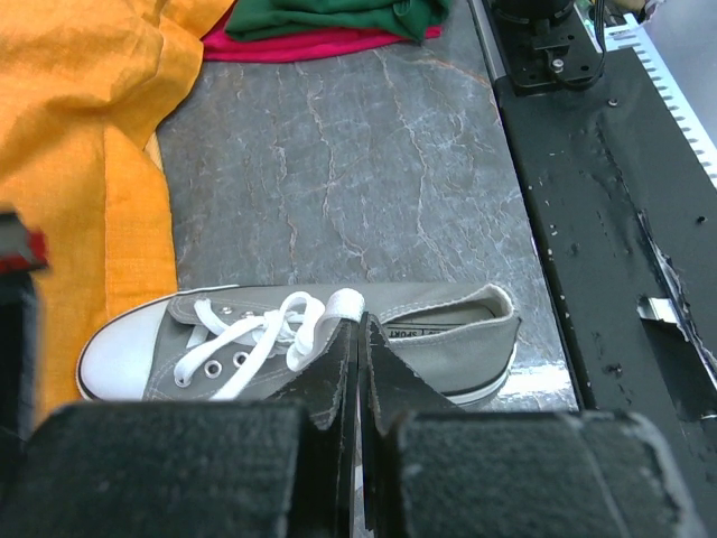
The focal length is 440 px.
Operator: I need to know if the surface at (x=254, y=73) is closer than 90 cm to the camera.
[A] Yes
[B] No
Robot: [A] Yes
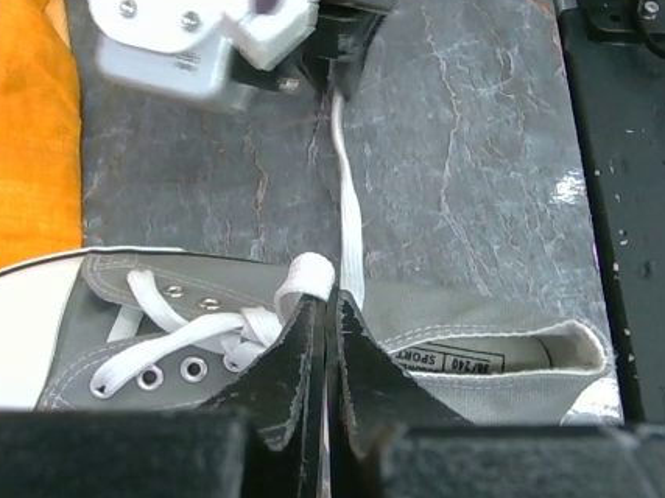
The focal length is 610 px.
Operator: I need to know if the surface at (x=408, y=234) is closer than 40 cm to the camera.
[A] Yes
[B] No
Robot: [A] Yes
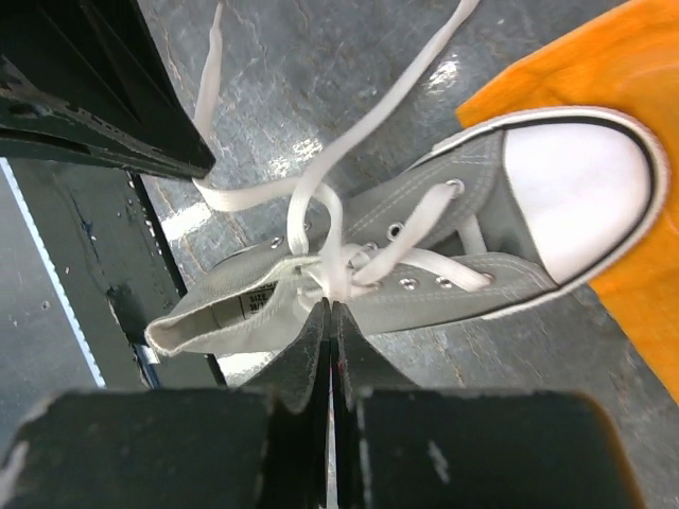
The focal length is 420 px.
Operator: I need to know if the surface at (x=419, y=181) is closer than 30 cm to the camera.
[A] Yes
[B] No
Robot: [A] Yes
